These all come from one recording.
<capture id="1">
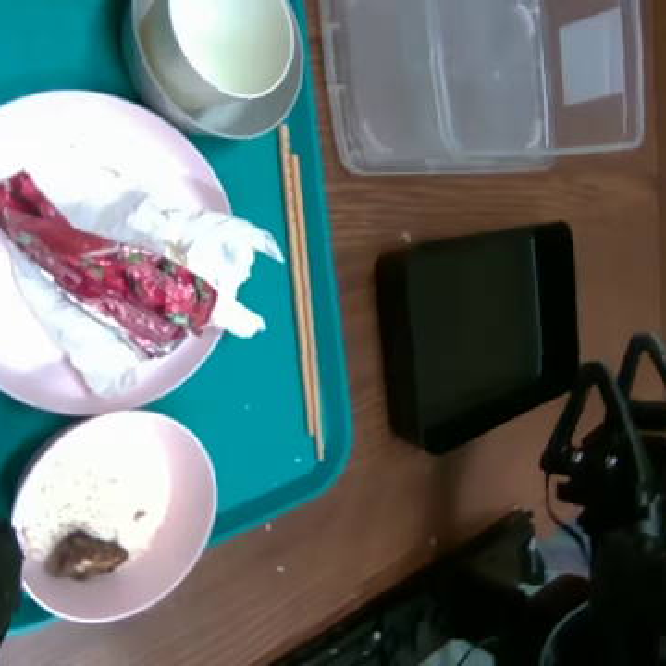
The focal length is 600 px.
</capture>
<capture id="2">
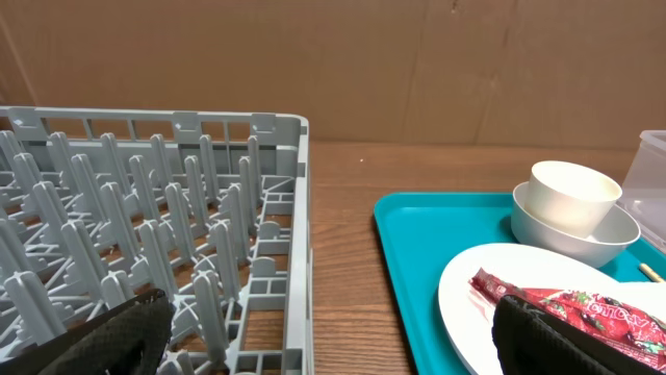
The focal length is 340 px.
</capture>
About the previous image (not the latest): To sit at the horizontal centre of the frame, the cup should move right.
